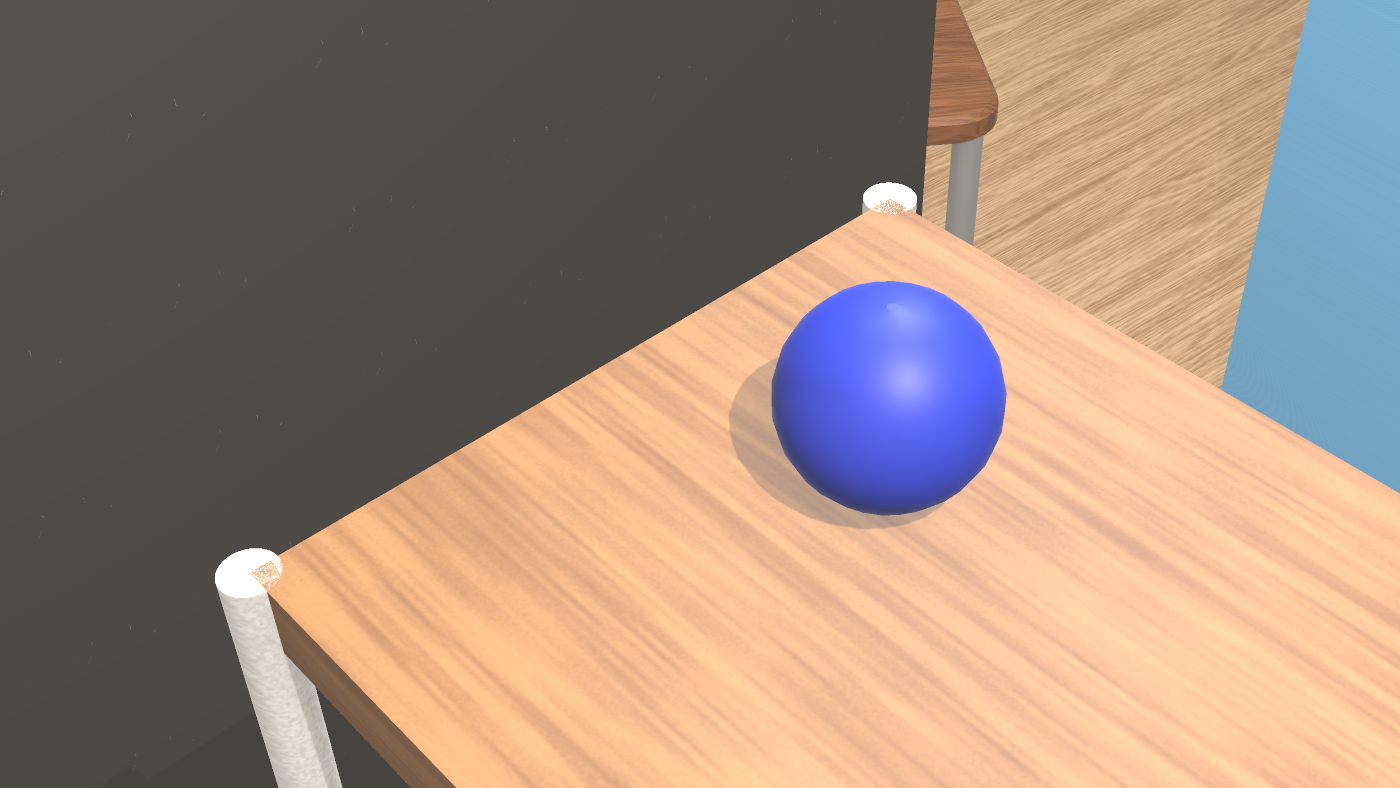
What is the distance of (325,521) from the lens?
1.941 feet

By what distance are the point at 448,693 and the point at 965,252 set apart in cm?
14.7

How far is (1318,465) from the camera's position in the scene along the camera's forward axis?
316mm

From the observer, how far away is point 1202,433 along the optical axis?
32.3cm

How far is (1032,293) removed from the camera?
1.163 ft

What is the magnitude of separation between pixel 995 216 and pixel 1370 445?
607 millimetres

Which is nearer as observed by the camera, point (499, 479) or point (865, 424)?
point (865, 424)

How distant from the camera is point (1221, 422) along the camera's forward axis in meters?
0.325

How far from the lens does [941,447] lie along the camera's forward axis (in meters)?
0.286

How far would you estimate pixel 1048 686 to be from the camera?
28.1 centimetres

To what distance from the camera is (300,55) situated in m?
0.490

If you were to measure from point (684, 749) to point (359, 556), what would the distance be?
7.0cm

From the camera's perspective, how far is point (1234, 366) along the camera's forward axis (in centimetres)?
189.0

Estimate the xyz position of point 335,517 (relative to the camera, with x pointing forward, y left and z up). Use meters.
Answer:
(0.594, 0.122, -0.041)

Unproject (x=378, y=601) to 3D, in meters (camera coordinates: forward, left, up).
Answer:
(0.298, 0.054, -0.035)

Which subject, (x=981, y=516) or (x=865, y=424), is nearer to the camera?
(x=865, y=424)

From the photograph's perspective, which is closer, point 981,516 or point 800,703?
point 800,703

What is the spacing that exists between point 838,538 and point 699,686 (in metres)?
0.040

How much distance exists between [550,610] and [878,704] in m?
0.057

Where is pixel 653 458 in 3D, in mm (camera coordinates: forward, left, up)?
(322, 8, -12)

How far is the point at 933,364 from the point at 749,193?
0.362m
